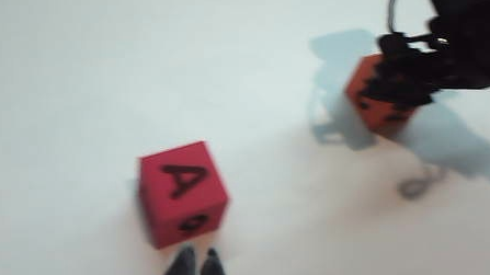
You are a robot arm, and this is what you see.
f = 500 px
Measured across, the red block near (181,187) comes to 60 millimetres.
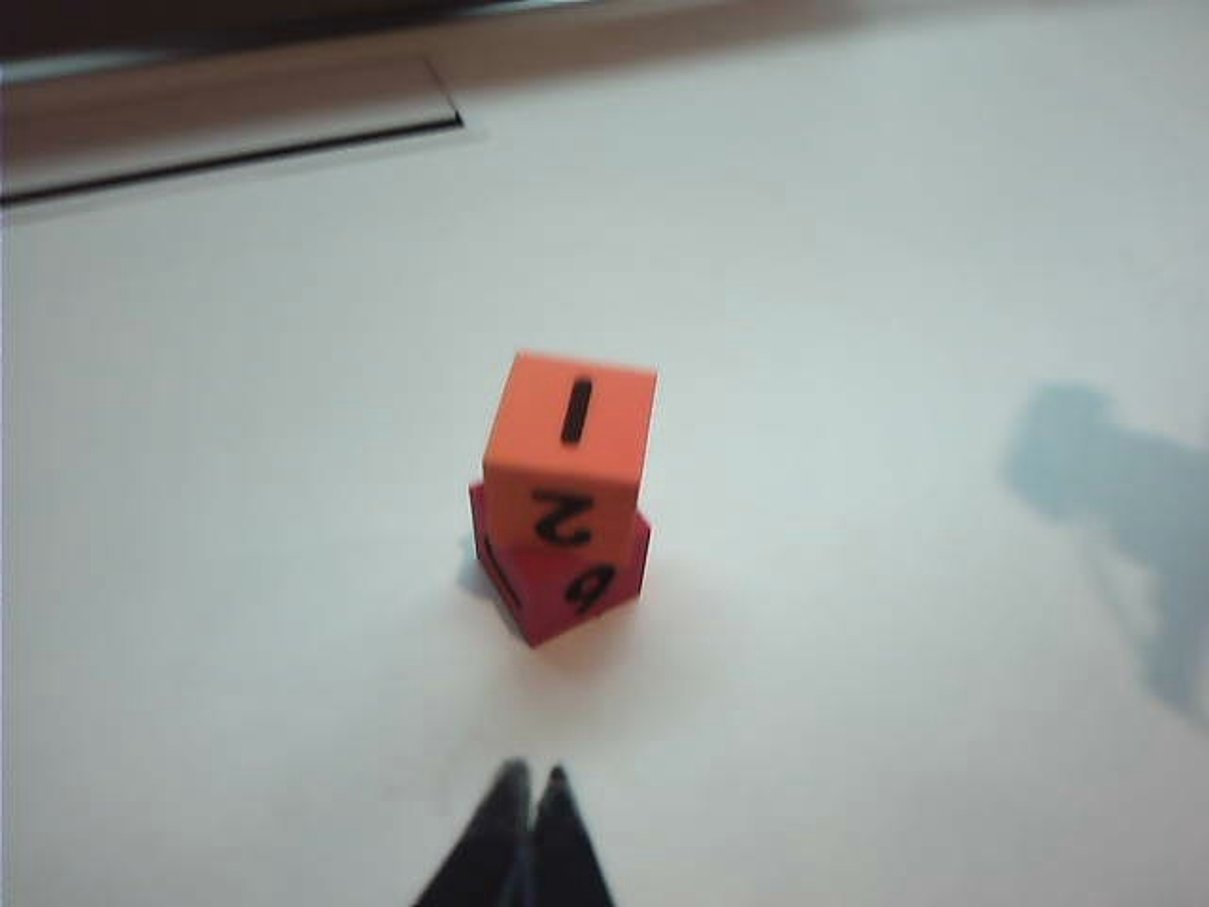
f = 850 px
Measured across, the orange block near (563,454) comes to 49 millimetres.
